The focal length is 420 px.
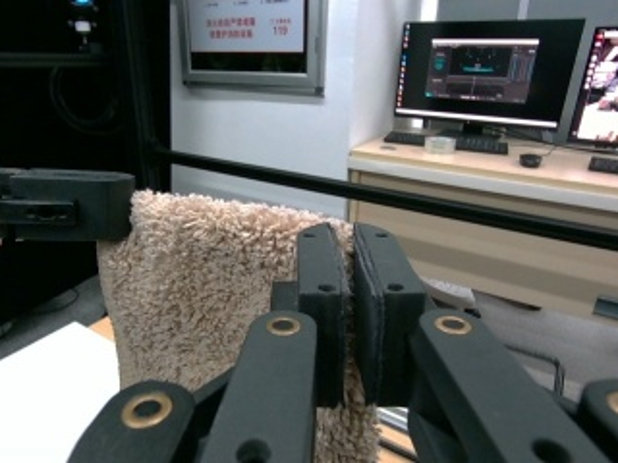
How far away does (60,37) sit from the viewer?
133.8cm

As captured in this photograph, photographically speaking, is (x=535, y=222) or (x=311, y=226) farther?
(x=535, y=222)

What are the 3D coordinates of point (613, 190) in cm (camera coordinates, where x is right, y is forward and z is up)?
(81.0, 111.8, 11.1)

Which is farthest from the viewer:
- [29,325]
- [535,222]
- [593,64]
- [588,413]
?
[29,325]

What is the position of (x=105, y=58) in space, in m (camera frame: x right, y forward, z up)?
(-0.688, 1.402, 0.585)

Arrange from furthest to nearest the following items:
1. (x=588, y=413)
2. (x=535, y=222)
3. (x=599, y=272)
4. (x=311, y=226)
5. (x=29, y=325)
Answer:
(x=29, y=325) → (x=599, y=272) → (x=535, y=222) → (x=311, y=226) → (x=588, y=413)

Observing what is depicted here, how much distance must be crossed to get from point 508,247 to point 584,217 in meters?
0.232

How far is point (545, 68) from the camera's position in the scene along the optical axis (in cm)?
143.2

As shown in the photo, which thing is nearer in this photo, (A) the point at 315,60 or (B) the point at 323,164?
(A) the point at 315,60

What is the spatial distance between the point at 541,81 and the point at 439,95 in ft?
1.152

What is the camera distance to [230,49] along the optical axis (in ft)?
5.013

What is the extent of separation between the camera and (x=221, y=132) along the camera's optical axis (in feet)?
5.551

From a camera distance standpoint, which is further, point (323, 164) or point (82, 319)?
point (82, 319)

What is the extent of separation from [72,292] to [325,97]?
4.734 feet

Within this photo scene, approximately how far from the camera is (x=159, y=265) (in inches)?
6.24

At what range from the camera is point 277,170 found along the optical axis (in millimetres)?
1281

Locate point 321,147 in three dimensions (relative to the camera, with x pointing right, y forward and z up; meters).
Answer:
(0.044, 1.491, 0.298)

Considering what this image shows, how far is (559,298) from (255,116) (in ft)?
3.931

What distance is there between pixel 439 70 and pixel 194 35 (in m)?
0.946

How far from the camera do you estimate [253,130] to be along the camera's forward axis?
1.610m

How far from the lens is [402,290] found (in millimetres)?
76

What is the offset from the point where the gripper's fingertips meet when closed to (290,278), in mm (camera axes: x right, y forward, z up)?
(-13, 19, -8)

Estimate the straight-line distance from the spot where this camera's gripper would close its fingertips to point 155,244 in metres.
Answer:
0.080

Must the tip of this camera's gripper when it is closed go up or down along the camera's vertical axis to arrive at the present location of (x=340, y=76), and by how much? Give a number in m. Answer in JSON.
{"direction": "up", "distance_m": 0.516}

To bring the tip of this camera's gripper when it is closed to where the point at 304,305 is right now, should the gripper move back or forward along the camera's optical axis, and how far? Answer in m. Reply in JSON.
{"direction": "back", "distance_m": 0.036}

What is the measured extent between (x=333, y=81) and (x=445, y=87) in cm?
50.3

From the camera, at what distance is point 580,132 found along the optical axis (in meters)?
1.423
